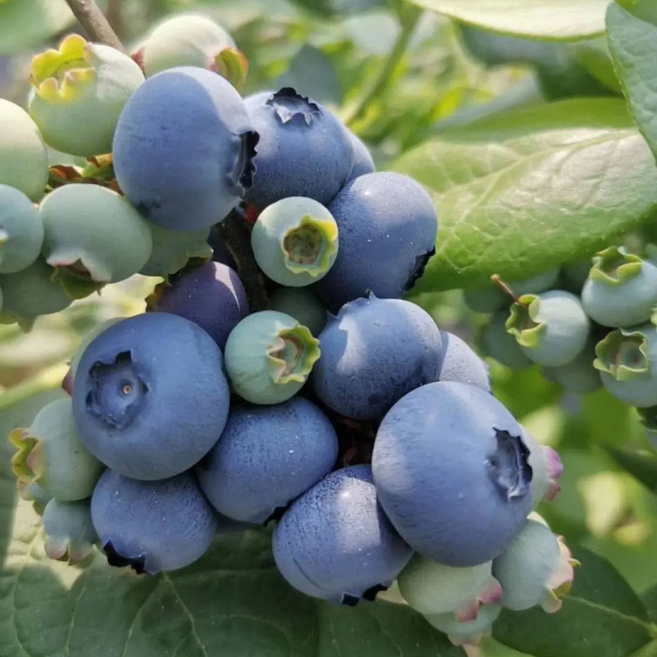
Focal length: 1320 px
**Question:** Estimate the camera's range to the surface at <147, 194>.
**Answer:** 12.0 cm.

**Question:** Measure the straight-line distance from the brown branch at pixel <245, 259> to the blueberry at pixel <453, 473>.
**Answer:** 3.3 cm.

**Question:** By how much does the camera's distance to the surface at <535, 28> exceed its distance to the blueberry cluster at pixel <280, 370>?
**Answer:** 4.5 cm.

